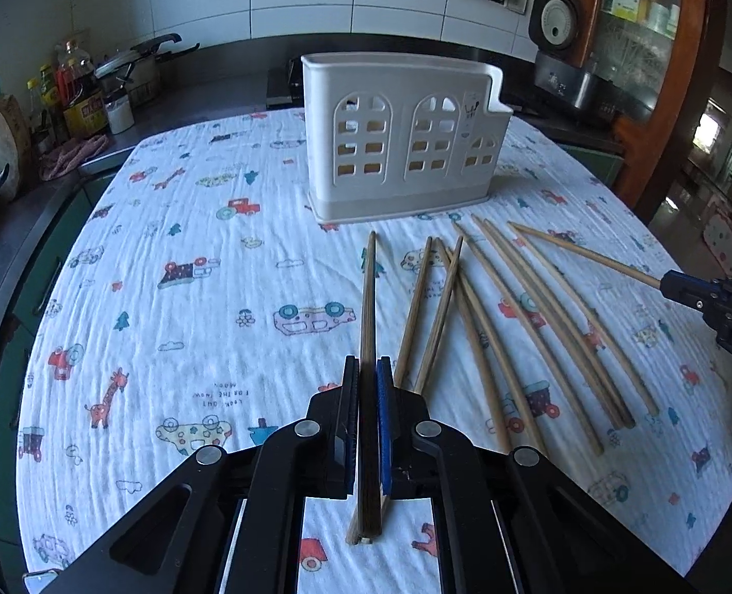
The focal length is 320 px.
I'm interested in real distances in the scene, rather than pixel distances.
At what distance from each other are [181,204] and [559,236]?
1.370ft

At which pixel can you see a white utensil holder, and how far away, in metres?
(404, 141), 0.234 metres

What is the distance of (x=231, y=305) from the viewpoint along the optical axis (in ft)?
0.722

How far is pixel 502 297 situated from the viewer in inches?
9.39

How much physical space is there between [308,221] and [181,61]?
0.945 m

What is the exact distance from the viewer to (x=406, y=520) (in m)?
0.139

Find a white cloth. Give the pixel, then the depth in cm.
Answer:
[185,314], 21.2 cm

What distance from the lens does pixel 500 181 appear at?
1.184ft

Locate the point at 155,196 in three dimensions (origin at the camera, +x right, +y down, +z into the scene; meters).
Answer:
(-0.256, -0.119, 0.309)

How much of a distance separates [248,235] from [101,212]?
0.241 meters

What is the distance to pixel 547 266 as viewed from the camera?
0.264 metres

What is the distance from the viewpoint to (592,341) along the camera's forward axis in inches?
8.42

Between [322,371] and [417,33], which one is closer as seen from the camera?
[322,371]

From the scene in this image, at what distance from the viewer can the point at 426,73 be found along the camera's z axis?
0.617 feet

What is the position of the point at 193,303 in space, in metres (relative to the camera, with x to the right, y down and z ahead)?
(-0.132, 0.006, 0.219)

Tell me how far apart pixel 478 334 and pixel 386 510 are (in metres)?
0.134

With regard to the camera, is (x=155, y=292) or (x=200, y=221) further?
(x=200, y=221)

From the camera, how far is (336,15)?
0.719 metres

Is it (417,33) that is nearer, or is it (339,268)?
(339,268)
